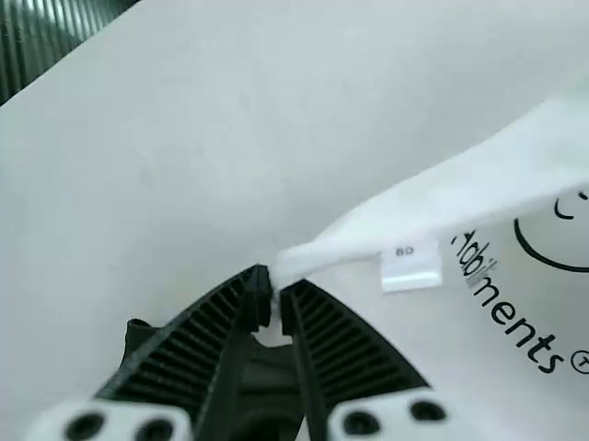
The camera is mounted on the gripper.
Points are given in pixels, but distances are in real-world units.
the spot at pixel x=74, y=99–the spot at pixel x=243, y=141 distance: 21 cm.
the spot at pixel x=21, y=426 to the spot at pixel x=117, y=381 straight line: 40 cm.
depth reading for the spot at pixel x=243, y=141: 33 cm.
straight-line distance the spot at pixel x=150, y=60 to the spot at pixel x=146, y=235: 16 cm.
less depth (the spot at pixel x=117, y=381 vs the spot at pixel x=99, y=288): The spot at pixel x=117, y=381.
lens-to-spot at pixel x=146, y=235 distance: 35 cm.
